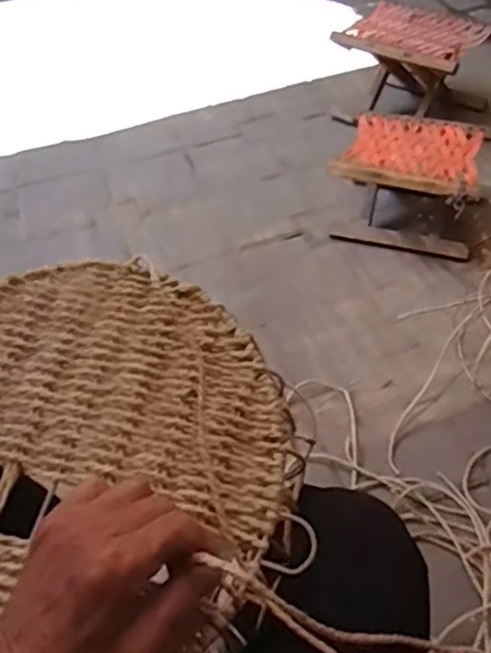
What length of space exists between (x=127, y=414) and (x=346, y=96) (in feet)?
4.764

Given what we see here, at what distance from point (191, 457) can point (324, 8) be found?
2.160 meters

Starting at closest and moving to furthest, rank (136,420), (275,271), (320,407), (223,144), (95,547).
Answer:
(95,547)
(136,420)
(320,407)
(275,271)
(223,144)

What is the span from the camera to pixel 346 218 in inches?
54.85

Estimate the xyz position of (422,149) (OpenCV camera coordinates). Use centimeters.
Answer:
(35.0, -34.9, 126.2)

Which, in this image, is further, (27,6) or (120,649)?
(27,6)

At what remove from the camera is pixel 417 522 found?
3.132 ft

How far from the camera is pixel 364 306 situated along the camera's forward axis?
1.257 m

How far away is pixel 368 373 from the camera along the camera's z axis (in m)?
1.152

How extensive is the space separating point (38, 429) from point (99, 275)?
11.8 cm

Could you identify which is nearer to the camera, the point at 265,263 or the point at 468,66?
the point at 265,263

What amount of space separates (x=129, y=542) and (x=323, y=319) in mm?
928

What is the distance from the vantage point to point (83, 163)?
65.64 inches

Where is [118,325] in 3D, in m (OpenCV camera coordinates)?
(-0.090, -0.002, 0.485)

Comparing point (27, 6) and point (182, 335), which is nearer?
point (182, 335)

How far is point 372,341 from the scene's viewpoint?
120.2 centimetres

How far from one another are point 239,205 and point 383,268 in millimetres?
367

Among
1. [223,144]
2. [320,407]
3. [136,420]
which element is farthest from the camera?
[223,144]

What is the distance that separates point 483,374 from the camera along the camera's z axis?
1111 mm

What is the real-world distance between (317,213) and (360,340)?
1.145ft

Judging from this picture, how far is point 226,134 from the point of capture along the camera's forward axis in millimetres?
1646

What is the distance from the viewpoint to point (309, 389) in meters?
1.123

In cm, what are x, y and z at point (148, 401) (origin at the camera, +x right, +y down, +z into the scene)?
(-6.4, 4.8, 45.7)
